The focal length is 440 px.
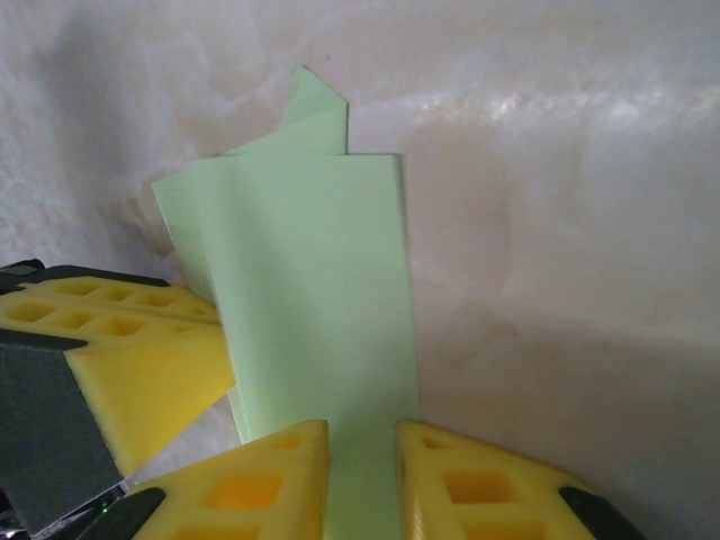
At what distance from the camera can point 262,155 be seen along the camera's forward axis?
3.62 inches

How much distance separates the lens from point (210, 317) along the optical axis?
0.411 ft

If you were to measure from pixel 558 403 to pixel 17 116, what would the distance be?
0.258m

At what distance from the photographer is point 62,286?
13.0cm

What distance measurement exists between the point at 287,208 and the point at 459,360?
0.046 metres

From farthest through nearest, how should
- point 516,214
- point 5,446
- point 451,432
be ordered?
point 5,446 > point 451,432 > point 516,214

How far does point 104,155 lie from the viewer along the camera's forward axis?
0.499ft

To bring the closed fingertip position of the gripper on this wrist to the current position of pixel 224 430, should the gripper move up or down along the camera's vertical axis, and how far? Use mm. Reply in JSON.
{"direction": "down", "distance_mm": 24}

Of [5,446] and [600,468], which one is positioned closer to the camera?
[600,468]

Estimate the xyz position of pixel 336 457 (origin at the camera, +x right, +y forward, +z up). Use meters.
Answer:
(-0.006, 0.110, -0.046)

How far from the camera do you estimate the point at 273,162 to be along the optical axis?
0.295 feet

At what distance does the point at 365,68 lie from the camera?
0.067 m

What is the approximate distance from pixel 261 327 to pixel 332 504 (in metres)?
0.051

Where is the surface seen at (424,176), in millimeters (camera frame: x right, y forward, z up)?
(10, 67, 15)

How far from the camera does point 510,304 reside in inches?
2.55

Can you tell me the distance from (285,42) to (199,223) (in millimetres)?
60

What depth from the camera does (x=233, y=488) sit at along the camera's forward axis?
71mm

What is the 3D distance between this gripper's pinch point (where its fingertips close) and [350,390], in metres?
0.012

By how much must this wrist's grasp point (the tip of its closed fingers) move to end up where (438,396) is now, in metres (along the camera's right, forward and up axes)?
(0.014, -0.011, 0.013)

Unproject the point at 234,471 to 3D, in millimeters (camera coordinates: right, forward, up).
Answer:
(-20, 71, -32)

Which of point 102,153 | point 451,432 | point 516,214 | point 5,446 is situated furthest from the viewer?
point 102,153

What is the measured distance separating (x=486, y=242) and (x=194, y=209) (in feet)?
0.282

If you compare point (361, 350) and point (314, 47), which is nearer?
point (314, 47)

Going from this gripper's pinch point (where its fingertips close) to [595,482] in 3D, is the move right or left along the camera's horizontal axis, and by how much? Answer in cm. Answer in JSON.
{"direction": "right", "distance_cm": 3.5}

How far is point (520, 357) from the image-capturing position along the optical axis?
6.7 cm

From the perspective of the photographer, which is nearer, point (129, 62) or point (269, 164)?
point (269, 164)
